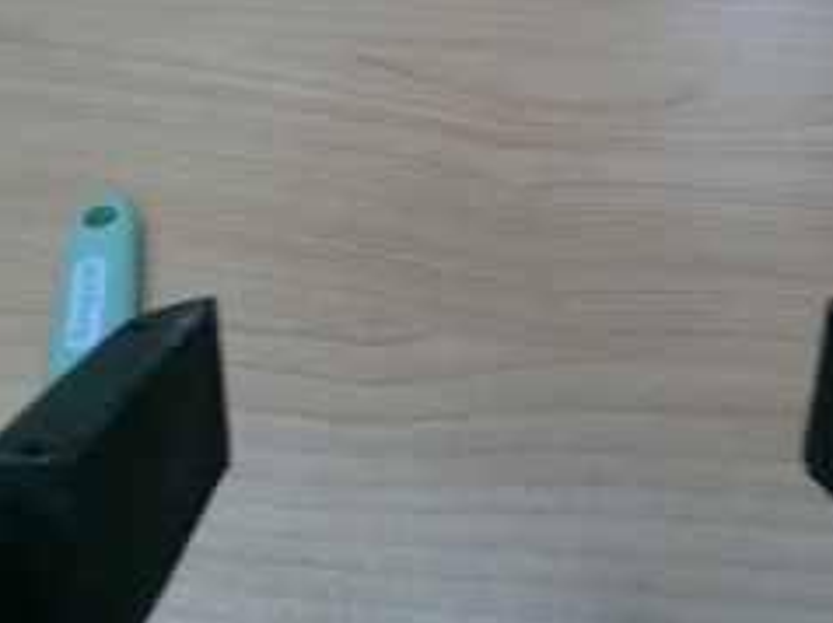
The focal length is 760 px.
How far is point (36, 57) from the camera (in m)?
0.22
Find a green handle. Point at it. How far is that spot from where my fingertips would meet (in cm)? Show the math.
Where the fingertips would meet: at (513, 334), depth: about 11.2 cm
Green handle: at (92, 306), depth: about 16.0 cm
Ahead = object depth - fingertip depth = 16.0 - 11.2 = 4.8 cm
Right of the fingertips: about -8.5 cm
Down from the fingertips: about -0.3 cm
Distance = sqrt(ahead^2 + right^2 + down^2) = sqrt(4.8^2 + (-8.5)^2 + (-0.3)^2) = 9.8 cm
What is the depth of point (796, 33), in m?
0.23
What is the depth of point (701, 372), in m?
0.16
